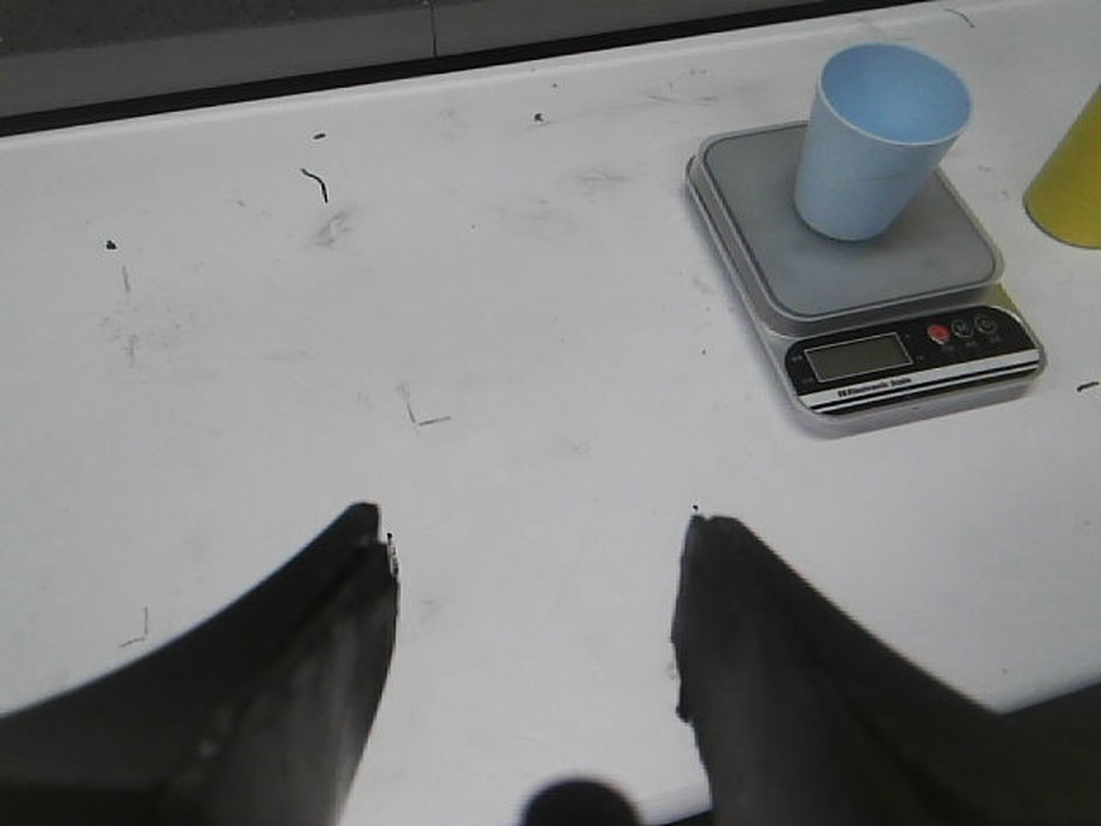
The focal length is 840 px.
the yellow bottle at (1064, 193) camera distance (cm) = 52.3
the cup at (891, 107)_width (cm) = 6.9
measured distance the yellow bottle at (1064, 193) to the scale at (897, 327) (cm) = 16.3
